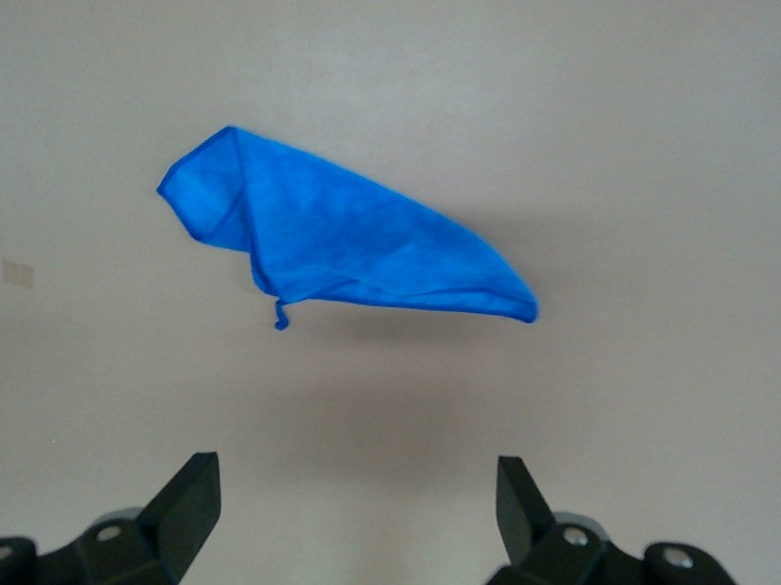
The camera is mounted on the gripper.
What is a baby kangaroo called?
A joey

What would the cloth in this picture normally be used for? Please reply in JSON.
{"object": "cloth", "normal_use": "wiping, cleaning or drying things"}

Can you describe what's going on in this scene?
A bright blue cloth lies folded on a plain, pale surface, with a small loop sticking out from one edge. Two black gripper fingers reach in from the bottom corners of the view. There is also a small tan patch on the surface at the left edge.

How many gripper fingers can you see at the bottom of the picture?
Two fingers

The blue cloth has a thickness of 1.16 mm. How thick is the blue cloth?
The blue cloth is 1.16 mm thick.

In 3D, how far are the fingertips from the towel seen at (337, 244) (m)?
0.308

